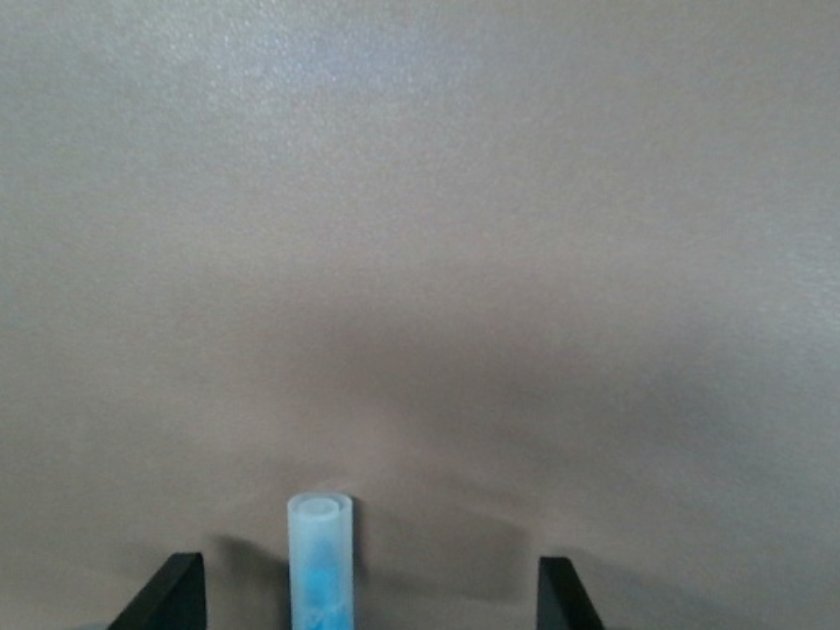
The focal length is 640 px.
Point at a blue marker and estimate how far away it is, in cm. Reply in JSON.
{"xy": [319, 517], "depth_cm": 15.2}
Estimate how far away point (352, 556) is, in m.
0.158
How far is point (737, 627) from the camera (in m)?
0.158
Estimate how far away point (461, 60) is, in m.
0.136
